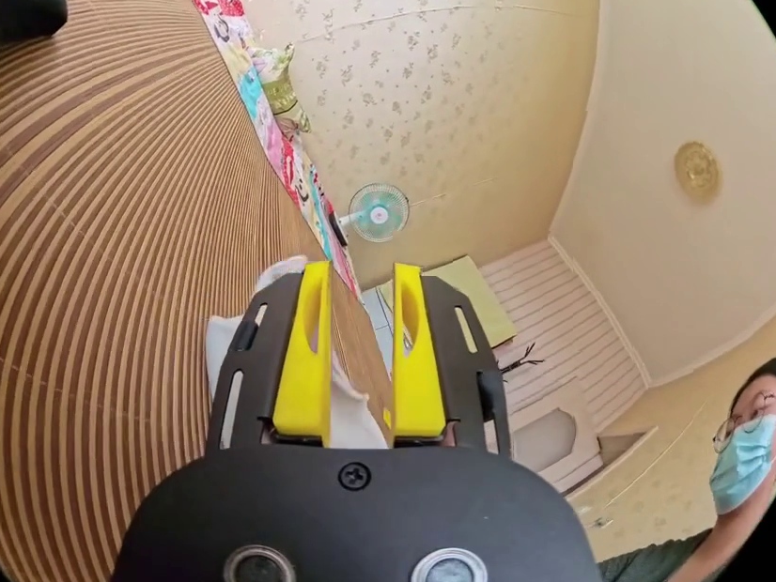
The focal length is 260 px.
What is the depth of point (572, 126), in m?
2.106
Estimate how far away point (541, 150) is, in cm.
228.8
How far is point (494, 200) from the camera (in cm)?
267.3
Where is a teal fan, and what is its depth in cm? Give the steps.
Position in the image: (377, 211)
Endpoints: (351, 201), (405, 223)
Size in pixels = sqrt((405 - 351)**2 + (223 - 201)**2) = 58 px
Real size ~ 44.6 cm
Depth = focal length * real size / size in pixels = 260 * 44.6 / 58 = 199.9 cm
